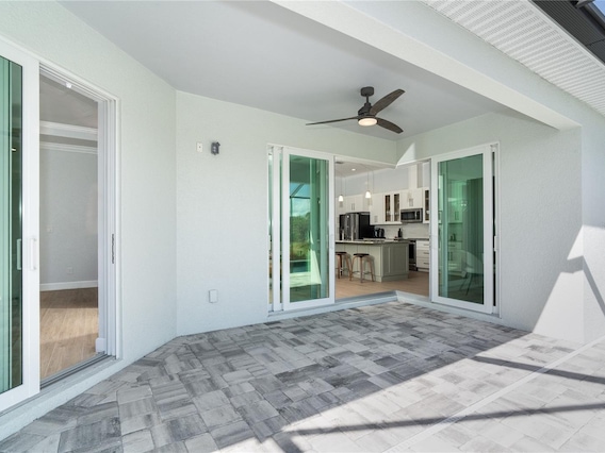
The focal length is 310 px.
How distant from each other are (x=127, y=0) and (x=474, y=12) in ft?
7.55

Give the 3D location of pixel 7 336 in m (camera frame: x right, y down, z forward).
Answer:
(-1.83, 0.68, 1.89)

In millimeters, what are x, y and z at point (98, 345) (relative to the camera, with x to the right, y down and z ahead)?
(-1847, 1074, 2762)

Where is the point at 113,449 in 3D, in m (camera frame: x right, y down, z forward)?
(-1.04, 1.23, 1.68)

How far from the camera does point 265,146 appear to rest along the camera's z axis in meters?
4.09

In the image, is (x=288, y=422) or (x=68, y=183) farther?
(x=68, y=183)

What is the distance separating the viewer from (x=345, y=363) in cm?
282

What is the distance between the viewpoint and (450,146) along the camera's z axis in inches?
181

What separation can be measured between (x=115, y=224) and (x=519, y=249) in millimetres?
4476

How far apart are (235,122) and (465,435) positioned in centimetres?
371

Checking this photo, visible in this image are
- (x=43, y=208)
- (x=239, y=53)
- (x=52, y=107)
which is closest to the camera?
(x=239, y=53)

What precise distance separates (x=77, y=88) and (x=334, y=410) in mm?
3091

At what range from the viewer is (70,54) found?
2234 millimetres

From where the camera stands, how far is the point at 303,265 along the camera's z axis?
4.52 m

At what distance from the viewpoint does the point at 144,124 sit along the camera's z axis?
2.97 metres

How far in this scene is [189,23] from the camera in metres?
2.31

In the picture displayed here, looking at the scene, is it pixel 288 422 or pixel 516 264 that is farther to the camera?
pixel 516 264

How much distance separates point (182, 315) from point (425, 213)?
681 centimetres

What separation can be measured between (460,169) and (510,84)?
222cm

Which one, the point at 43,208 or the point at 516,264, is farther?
the point at 43,208

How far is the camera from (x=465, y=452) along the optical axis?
5.50 feet

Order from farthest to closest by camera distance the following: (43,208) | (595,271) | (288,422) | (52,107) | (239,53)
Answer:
(43,208)
(52,107)
(595,271)
(239,53)
(288,422)

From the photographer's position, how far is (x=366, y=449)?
1.70m
